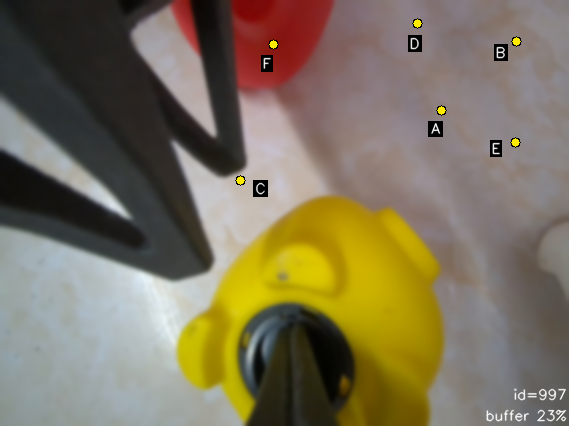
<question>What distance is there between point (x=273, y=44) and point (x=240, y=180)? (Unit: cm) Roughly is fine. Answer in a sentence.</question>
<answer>The segment joining point (x=273, y=44) and point (x=240, y=180) has a length of 10 cm.</answer>
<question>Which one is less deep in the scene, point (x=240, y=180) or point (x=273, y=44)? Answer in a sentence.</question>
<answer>Of point (x=240, y=180) and point (x=273, y=44), the shallower in depth is point (x=273, y=44).</answer>
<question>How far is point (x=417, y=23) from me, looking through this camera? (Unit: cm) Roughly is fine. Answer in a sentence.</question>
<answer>Point (x=417, y=23) has a depth from the camera of 21 cm.</answer>
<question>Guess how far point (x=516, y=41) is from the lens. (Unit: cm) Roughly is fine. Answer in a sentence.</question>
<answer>Point (x=516, y=41) appears at a camera distance of 21 cm.</answer>
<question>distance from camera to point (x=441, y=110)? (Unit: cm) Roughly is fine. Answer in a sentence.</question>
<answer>In camera coordinates, point (x=441, y=110) has a depth of 20 cm.</answer>
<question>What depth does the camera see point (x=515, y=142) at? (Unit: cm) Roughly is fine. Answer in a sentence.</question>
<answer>Point (x=515, y=142) is at a depth of 20 cm.</answer>
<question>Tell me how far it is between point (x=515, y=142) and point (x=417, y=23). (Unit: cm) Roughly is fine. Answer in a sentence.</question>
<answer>The Euclidean distance from point (x=515, y=142) to point (x=417, y=23) measures 13 cm.</answer>
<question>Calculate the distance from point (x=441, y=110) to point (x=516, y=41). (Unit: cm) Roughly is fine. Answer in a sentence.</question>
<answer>Point (x=441, y=110) and point (x=516, y=41) sit about 10 cm from each other.</answer>
